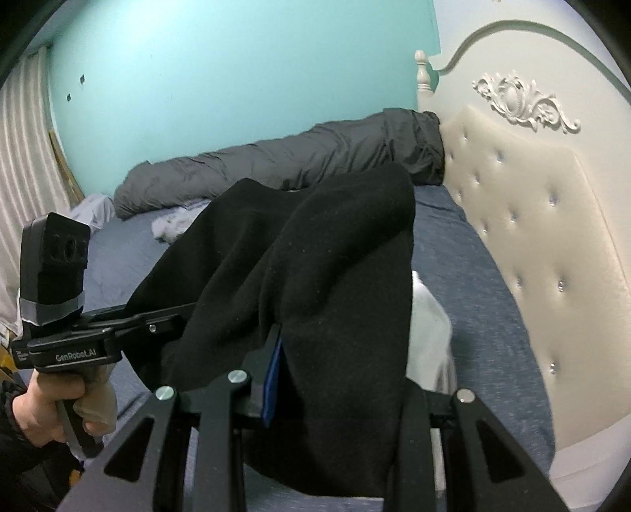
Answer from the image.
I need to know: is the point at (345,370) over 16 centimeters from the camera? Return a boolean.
false

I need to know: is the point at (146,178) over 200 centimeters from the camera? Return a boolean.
false

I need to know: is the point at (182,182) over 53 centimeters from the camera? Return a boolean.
true

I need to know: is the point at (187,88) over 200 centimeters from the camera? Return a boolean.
false

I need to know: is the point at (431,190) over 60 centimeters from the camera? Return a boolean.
true

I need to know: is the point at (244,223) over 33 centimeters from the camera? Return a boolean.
false

